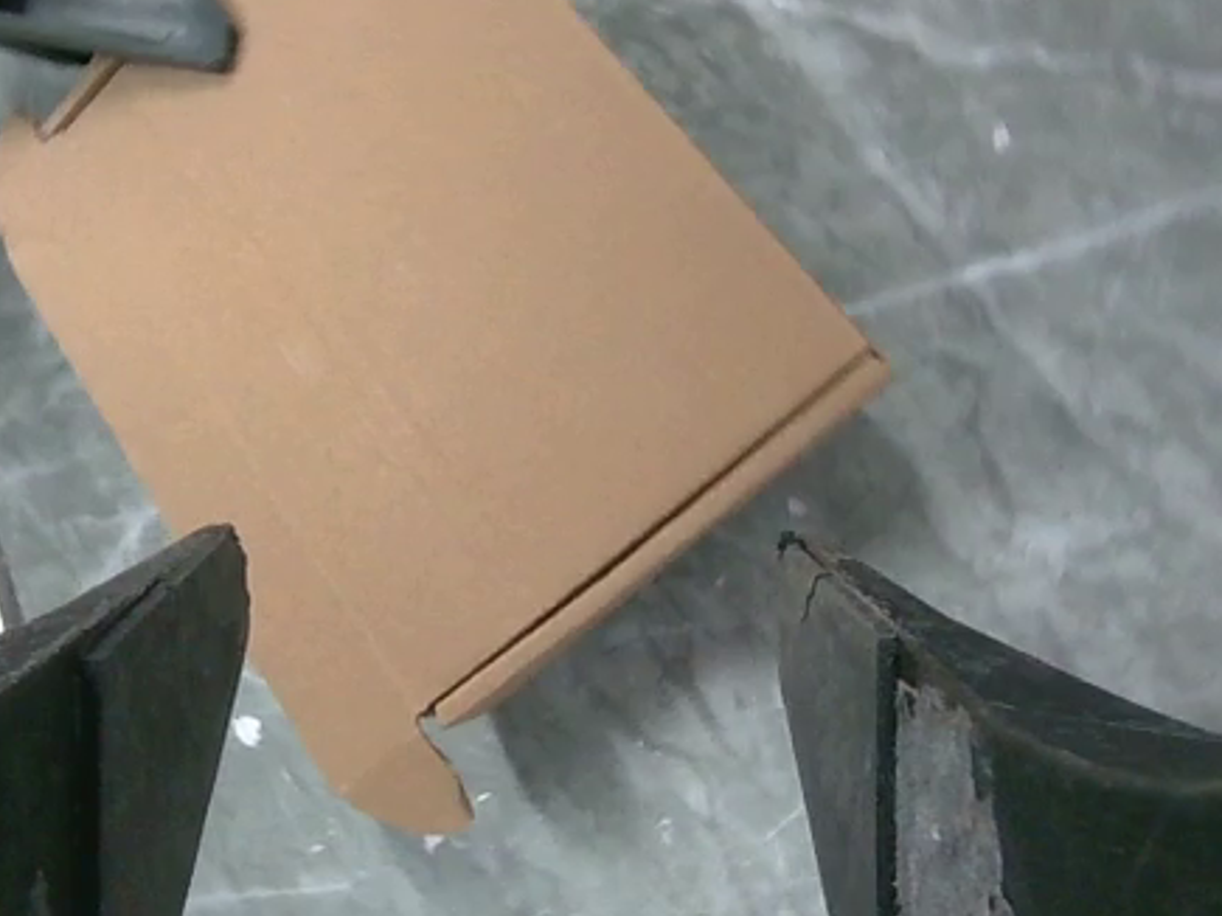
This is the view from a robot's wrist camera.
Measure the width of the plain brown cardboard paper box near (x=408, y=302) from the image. 6.2 in
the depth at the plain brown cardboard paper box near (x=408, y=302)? 10.5 in
